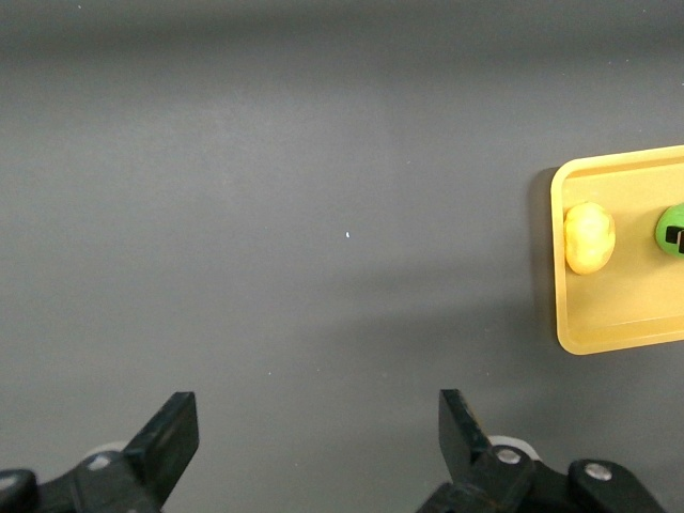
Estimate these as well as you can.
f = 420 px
How much is the distance from the spot at column 358, row 470 to the tray at column 599, row 331 in inches? ~15.6 inches.
quick q: the tray at column 599, row 331 under 40 inches from the cam? Yes or no? Yes.
Please tell me the depth of the spot at column 112, row 444 as seen from the camera. Use inches. ~22.5 inches.
Tell me the distance from the viewpoint to the spot at column 617, row 356. Use inches. ~23.4 inches.
Estimate how far from the lens the spot at column 331, row 267 is. Use inches. ~21.6 inches.
